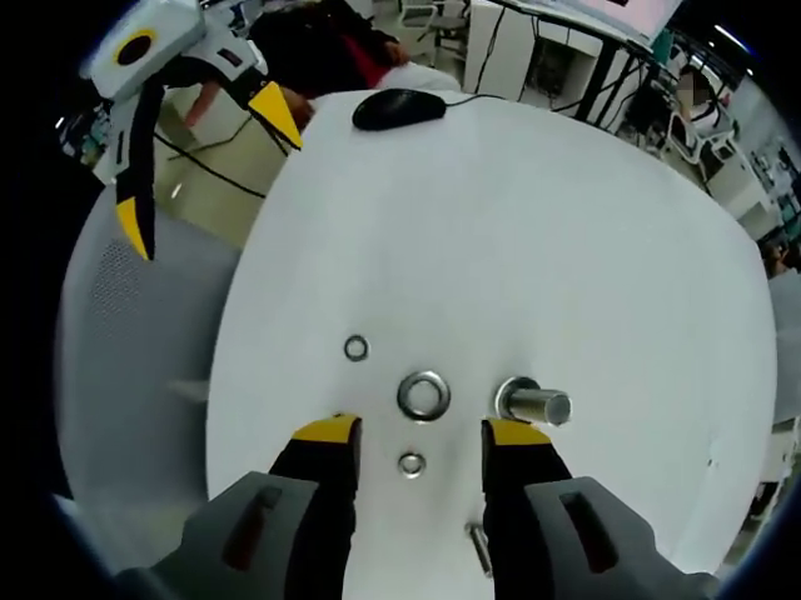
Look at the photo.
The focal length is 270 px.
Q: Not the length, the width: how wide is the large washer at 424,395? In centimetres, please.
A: Around 4 centimetres across.
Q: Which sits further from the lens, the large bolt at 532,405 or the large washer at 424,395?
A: The large washer, it's more distant.
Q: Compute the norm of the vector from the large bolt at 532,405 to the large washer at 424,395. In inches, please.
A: It's about 3 inches.
